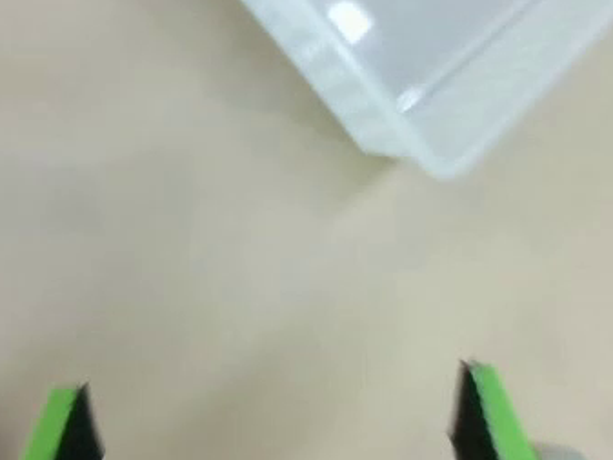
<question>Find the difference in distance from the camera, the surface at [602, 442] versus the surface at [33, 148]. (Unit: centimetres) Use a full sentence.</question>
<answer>Seen from the camera, the surface at [602, 442] lies further off than the surface at [33, 148] by about 8.5 cm.</answer>
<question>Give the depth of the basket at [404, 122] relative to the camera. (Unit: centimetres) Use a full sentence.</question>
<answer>In camera coordinates, the basket at [404, 122] has a depth of 19.7 cm.</answer>
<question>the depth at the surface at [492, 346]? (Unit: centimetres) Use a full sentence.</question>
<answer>The distance from the camera to the surface at [492, 346] comes out to 30.4 cm.</answer>
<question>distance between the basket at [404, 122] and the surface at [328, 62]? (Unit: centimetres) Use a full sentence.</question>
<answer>Between the basket at [404, 122] and the surface at [328, 62], the distance is 5.5 cm.</answer>
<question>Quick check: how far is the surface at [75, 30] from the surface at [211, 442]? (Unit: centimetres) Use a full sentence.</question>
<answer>The vector from the surface at [75, 30] to the surface at [211, 442] has a length of 18.2 cm.</answer>
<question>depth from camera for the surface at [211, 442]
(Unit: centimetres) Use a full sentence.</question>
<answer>Measured from the camera, the surface at [211, 442] is 27.0 cm away.</answer>
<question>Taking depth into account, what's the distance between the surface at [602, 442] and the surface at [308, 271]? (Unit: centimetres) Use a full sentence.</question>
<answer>Measured in 3D, the distance from the surface at [602, 442] to the surface at [308, 271] is 19.9 cm.</answer>
